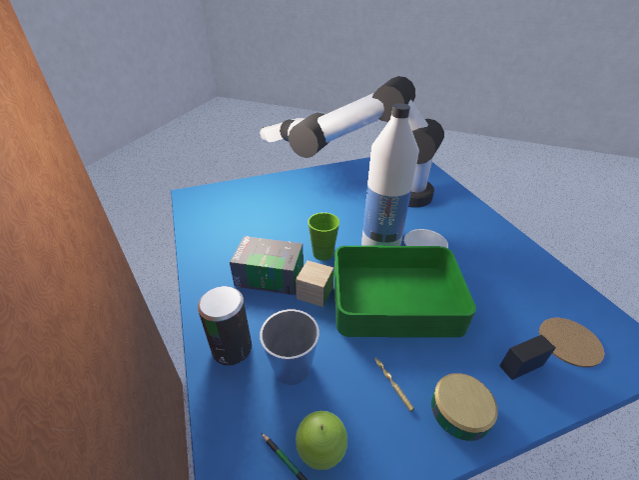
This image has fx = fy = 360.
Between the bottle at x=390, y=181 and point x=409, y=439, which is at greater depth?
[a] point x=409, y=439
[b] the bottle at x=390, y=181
b
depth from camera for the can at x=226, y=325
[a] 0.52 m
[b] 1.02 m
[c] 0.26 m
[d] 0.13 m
a
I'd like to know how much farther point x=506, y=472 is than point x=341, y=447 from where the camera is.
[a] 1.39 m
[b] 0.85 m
b
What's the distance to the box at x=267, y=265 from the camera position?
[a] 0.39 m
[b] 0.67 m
b
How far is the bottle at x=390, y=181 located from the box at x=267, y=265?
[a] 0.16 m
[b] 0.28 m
b
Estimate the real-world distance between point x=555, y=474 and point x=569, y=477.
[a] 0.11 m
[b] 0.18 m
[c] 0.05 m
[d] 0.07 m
c
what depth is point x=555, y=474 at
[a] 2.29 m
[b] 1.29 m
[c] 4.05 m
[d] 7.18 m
b
